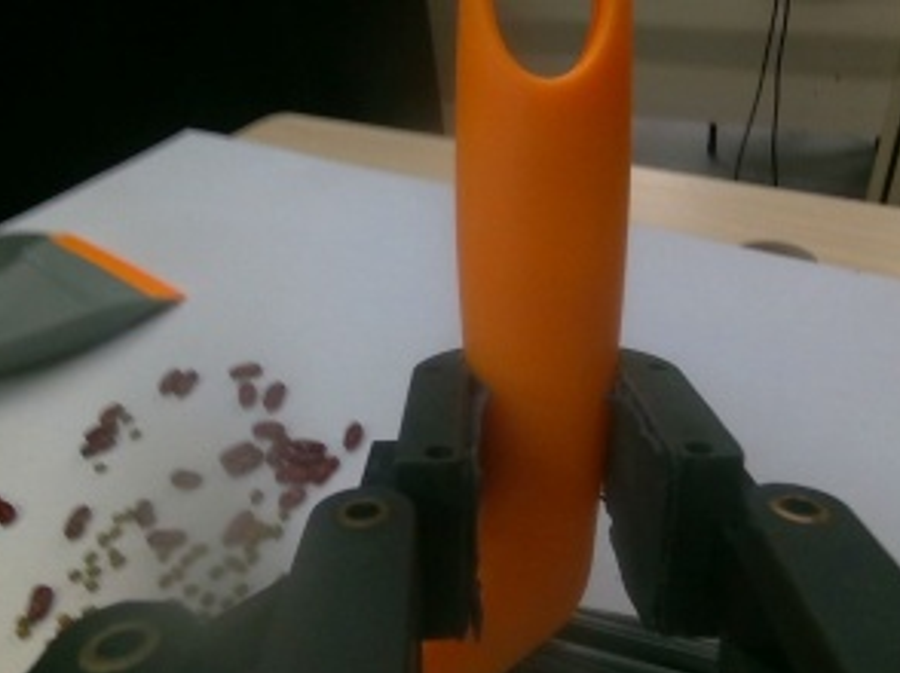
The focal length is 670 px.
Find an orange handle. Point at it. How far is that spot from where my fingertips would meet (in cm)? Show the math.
Where the fingertips would meet: pixel (532, 405), depth ≈ 11.2 cm
Orange handle: pixel (540, 126), depth ≈ 8.0 cm
Ahead = object depth - fingertip depth = 8.0 - 11.2 = -3.2 cm
Right of the fingertips ≈ -0.2 cm
Down from the fingertips ≈ -3.5 cm
Total distance = √(ahead² + right² + down²) = √((-3.2)² + (-0.2)² + (-3.5)²) = 4.7 cm
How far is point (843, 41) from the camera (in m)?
1.188
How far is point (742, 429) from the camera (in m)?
0.259
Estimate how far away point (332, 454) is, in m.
0.285
